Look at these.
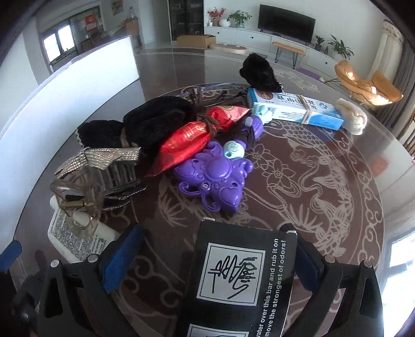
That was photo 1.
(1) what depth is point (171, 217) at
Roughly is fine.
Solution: 114 mm.
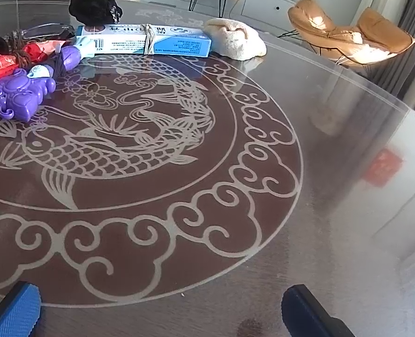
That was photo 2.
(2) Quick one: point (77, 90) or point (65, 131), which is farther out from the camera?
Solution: Point (77, 90).
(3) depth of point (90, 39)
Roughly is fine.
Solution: 237 mm.
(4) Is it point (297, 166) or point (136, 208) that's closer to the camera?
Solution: Point (136, 208).
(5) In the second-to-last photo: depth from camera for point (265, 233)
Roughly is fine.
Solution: 78 mm.
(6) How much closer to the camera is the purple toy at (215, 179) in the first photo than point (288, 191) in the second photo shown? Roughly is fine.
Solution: 76 mm.
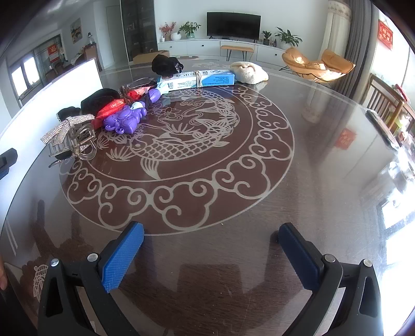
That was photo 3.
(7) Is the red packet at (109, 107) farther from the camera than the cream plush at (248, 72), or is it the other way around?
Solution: The cream plush.
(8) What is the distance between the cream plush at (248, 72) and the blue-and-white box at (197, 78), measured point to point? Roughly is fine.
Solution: 93 mm.
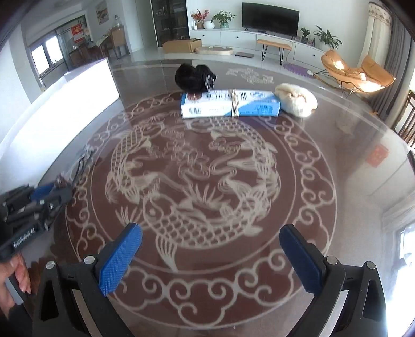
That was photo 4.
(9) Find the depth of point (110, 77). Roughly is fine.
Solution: 255 mm.
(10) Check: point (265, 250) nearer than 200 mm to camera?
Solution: Yes.
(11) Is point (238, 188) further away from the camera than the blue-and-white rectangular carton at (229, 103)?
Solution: No.
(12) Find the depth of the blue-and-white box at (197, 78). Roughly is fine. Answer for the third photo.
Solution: 239 mm.
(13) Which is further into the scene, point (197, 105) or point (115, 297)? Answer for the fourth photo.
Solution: Point (197, 105).
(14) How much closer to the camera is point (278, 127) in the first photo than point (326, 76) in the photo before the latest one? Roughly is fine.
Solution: 907 mm.
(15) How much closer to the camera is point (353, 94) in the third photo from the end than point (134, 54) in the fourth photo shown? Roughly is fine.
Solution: 2459 mm.
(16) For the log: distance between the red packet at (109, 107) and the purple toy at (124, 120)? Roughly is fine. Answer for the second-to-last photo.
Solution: 50 mm.
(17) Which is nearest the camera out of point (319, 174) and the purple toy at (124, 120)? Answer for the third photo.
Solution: Point (319, 174).
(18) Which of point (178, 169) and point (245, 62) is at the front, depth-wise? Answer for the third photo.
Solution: Point (178, 169).
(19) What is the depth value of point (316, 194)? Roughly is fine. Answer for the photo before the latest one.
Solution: 130 mm.
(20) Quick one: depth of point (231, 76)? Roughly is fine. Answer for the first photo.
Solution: 238 mm.
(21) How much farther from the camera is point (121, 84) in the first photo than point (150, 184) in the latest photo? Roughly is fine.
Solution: 60 mm.
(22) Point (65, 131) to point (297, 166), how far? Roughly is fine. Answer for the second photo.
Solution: 164 mm.
